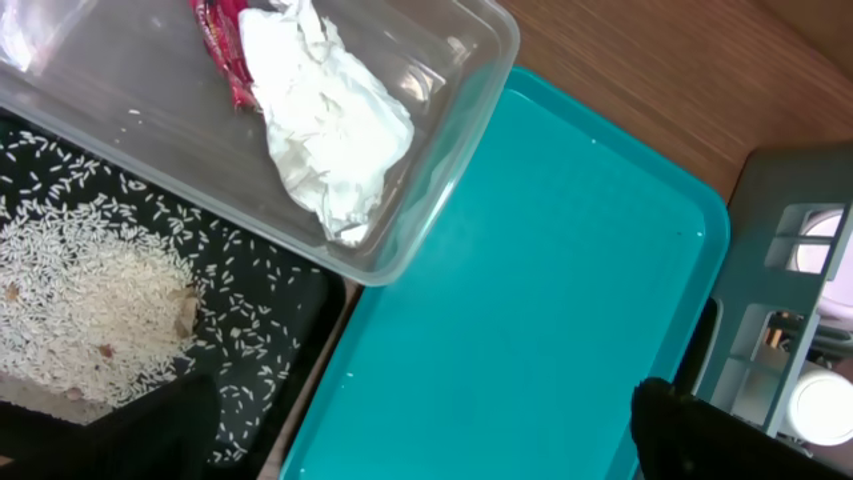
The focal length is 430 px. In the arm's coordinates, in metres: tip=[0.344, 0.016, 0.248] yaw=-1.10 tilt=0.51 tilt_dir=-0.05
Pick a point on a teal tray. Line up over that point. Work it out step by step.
Teal tray: at (499, 352)
Going straight down, the gripper lands at: (340, 277)
Offset right in the image: about 0.137 m
Offset up in the image: about -0.069 m
Image right, in the arm's axes = (cos(yaw), sin(yaw)) = (cos(-1.10), sin(-1.10)) = (0.454, -0.891)
Image up, in the arm's axes = (-sin(yaw), cos(yaw)) = (0.891, 0.454)
Move = offset right * image right + offset up * image up = 0.137 * (0.454, -0.891) + (-0.069) * (0.891, 0.454) = (0.001, -0.153) m
Goal = tip + move = (0.344, 0.016) + (0.001, -0.153) = (0.345, -0.137) m
Length of the move = sqrt(0.001^2 + (-0.153)^2) = 0.153 m
Lined up to begin with (within 0.02 m)? 0.153 >= 0.02, so no
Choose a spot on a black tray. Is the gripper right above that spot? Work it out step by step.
Black tray: at (307, 300)
Going straight down, the gripper lands at: (340, 277)
Offset right in the image: about -0.024 m
Offset up in the image: about -0.019 m
Image right, in the arm's axes = (cos(yaw), sin(yaw)) = (cos(-1.10), sin(-1.10)) = (0.454, -0.891)
Image up, in the arm's axes = (-sin(yaw), cos(yaw)) = (0.891, 0.454)
Move = offset right * image right + offset up * image up = -0.024 * (0.454, -0.891) + (-0.019) * (0.891, 0.454) = (-0.028, 0.013) m
Goal = tip + move = (0.344, 0.016) + (-0.028, 0.013) = (0.316, 0.029) m
Length of the move = sqrt((-0.028)^2 + 0.013^2) = 0.031 m
Lined up (within 0.02 m)? 0.031 >= 0.02, so no
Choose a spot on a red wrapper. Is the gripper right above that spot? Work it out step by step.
Red wrapper: at (227, 35)
Going straight down, the gripper lands at: (340, 277)
Offset right in the image: about -0.076 m
Offset up in the image: about 0.160 m
Image right, in the arm's axes = (cos(yaw), sin(yaw)) = (cos(-1.10), sin(-1.10)) = (0.454, -0.891)
Image up, in the arm's axes = (-sin(yaw), cos(yaw)) = (0.891, 0.454)
Move = offset right * image right + offset up * image up = -0.076 * (0.454, -0.891) + 0.160 * (0.891, 0.454) = (0.108, 0.140) m
Goal = tip + move = (0.344, 0.016) + (0.108, 0.140) = (0.452, 0.156) m
Length of the move = sqrt(0.108^2 + 0.140^2) = 0.177 m
Lined up (within 0.02 m)? 0.177 >= 0.02, so no
